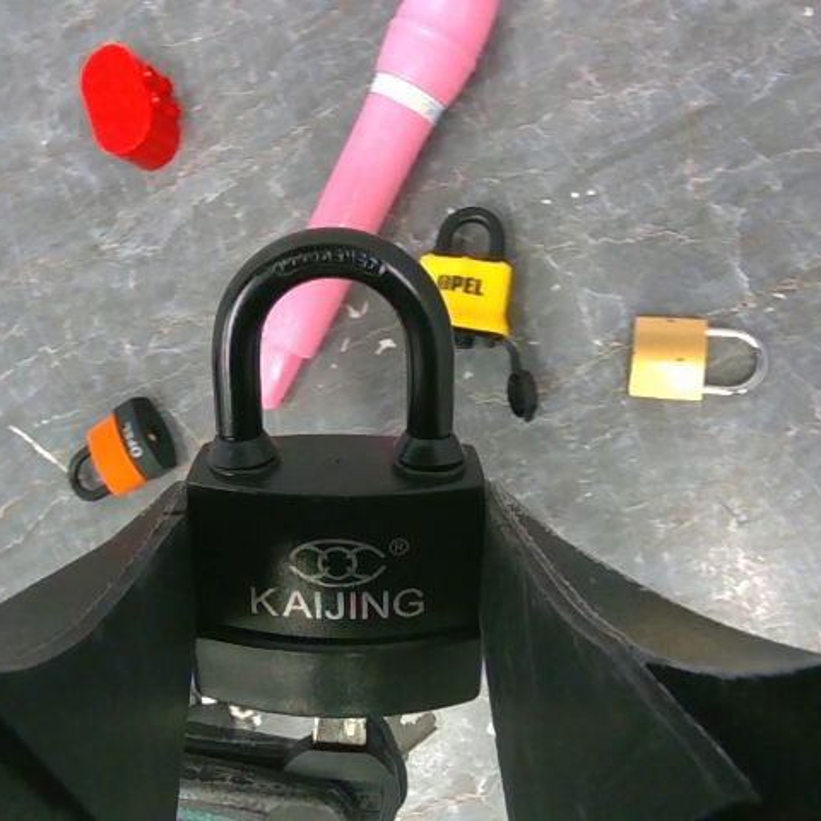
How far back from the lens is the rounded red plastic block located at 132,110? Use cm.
Looks like 40.2 cm.
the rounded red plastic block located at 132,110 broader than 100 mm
no
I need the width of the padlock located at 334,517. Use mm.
Looks like 52 mm.
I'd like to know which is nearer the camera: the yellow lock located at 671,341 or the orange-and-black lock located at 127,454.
The yellow lock is closer to the camera.
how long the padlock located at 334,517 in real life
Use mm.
Around 87 mm long.
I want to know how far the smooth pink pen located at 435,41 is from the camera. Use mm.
About 337 mm.
